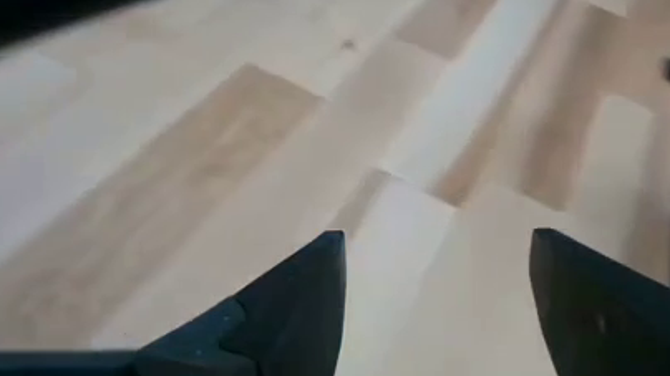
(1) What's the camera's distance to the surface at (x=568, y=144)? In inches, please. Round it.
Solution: Close to 11 in.
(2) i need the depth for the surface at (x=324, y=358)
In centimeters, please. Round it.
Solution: About 9 cm from the camera.
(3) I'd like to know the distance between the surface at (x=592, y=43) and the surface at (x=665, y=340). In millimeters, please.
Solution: It comes to 332 mm.
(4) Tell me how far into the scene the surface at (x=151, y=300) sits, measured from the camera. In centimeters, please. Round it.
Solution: I'd say 20 cm.
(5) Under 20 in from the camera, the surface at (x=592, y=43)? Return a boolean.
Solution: true
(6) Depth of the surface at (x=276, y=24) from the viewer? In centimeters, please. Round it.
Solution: 32 cm, roughly.
